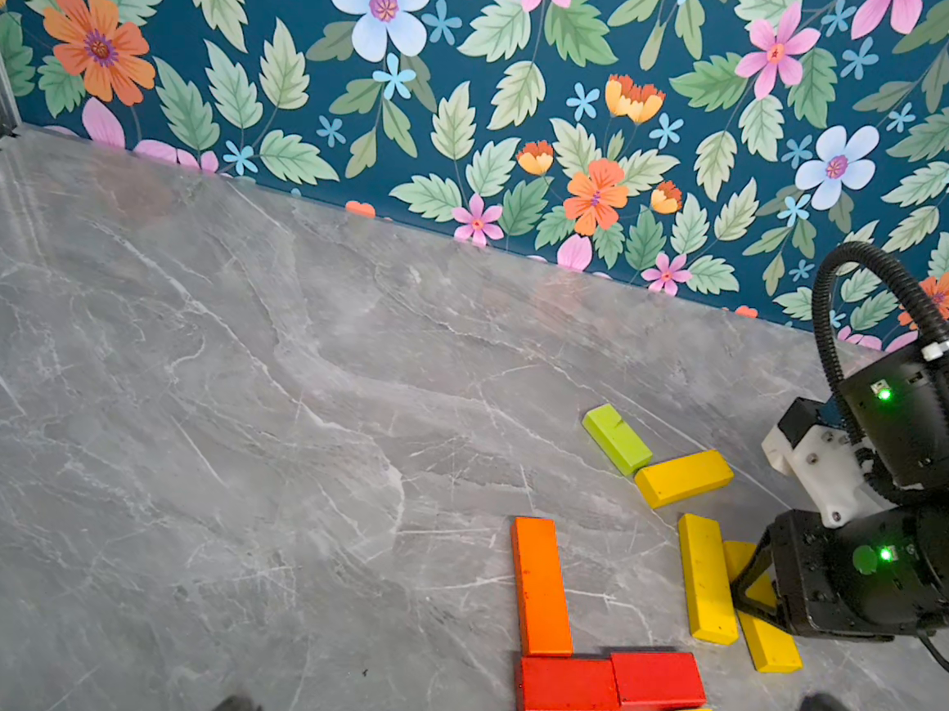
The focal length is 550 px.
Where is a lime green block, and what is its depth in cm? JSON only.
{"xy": [604, 426], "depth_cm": 47.3}
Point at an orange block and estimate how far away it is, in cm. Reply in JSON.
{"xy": [540, 576], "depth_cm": 36.2}
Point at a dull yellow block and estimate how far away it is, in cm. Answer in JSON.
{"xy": [714, 623], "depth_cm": 38.4}
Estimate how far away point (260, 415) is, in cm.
39.0
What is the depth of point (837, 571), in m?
0.31
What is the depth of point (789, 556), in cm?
32.6
